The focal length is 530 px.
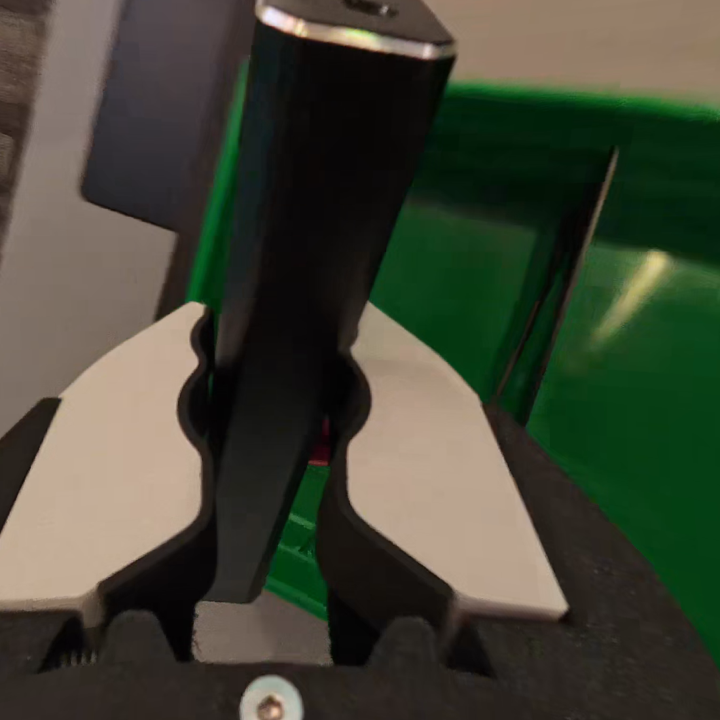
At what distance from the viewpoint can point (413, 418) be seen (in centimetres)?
9.3

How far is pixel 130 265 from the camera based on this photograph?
1.154ft

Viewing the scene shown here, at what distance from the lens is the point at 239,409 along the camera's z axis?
9.9cm

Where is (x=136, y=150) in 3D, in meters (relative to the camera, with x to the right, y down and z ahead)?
(-0.157, -0.146, 0.343)

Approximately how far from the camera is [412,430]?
9.1 centimetres

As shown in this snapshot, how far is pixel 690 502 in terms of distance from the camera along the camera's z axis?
278mm

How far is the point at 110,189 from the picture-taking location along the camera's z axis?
1.151ft

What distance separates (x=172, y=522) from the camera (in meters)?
0.069

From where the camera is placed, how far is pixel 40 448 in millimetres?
76

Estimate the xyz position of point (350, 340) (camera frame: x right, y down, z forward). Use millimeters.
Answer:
(-2, -4, 95)

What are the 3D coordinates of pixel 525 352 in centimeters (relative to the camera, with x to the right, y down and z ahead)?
(8.3, -0.5, 29.2)

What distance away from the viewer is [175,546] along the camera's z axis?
0.217 ft
